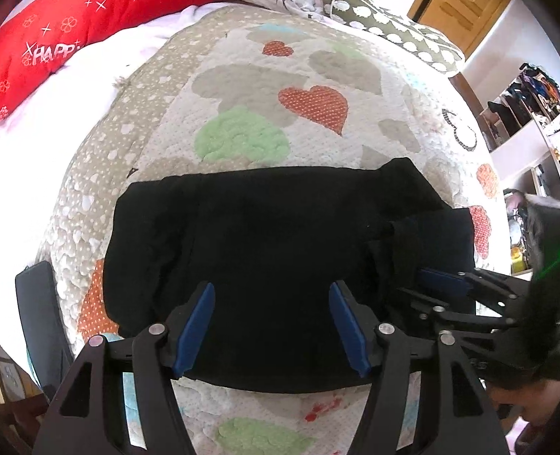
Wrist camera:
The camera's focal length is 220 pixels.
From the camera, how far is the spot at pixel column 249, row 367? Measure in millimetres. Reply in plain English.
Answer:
Maybe 138 mm.
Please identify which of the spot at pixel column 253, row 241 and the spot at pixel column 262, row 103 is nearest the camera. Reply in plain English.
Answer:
Closer: the spot at pixel column 253, row 241
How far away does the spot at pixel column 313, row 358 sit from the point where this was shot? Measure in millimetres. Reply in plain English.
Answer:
Looks like 147 mm.
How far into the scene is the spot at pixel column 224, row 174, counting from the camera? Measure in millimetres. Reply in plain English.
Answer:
166 mm, roughly.
